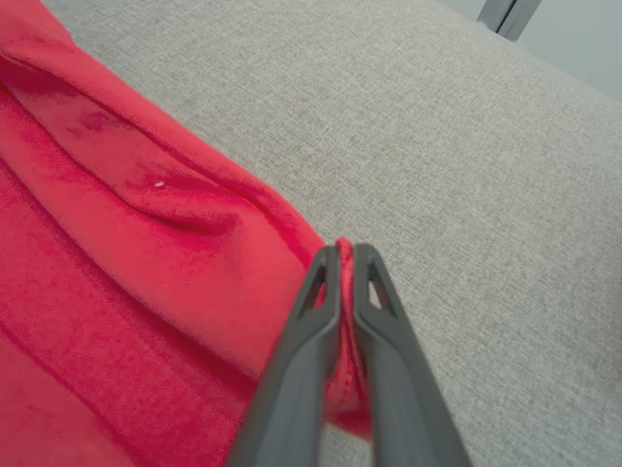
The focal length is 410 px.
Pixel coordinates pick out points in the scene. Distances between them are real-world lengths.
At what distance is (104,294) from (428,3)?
31.8 cm

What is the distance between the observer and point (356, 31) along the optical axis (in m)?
0.257

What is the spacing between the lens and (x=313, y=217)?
0.170m

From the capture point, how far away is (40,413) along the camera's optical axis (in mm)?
111

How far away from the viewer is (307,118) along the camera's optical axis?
0.200 m

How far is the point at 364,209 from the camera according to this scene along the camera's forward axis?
0.176m

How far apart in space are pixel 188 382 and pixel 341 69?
0.589ft

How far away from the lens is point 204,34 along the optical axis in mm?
222

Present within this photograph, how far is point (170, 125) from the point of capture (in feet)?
0.448

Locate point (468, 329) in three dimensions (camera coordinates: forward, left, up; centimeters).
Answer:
(15.5, -6.1, -3.7)

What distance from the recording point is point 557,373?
0.152 metres

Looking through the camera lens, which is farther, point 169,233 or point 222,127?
point 222,127

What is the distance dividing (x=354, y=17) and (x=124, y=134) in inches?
7.60

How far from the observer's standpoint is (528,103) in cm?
25.6

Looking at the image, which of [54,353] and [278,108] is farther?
[278,108]

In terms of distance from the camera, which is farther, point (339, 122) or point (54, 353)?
point (339, 122)

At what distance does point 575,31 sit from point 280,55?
564mm

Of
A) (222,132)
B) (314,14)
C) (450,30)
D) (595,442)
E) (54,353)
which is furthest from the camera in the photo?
(450,30)

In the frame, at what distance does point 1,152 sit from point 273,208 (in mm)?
100

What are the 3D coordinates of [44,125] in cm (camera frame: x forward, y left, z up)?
(14.5, 9.3, 3.8)

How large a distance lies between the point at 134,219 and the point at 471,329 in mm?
129

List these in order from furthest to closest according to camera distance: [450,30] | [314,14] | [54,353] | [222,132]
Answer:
1. [450,30]
2. [314,14]
3. [222,132]
4. [54,353]

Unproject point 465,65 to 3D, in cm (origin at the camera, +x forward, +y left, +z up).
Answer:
(26.4, -10.3, 11.2)
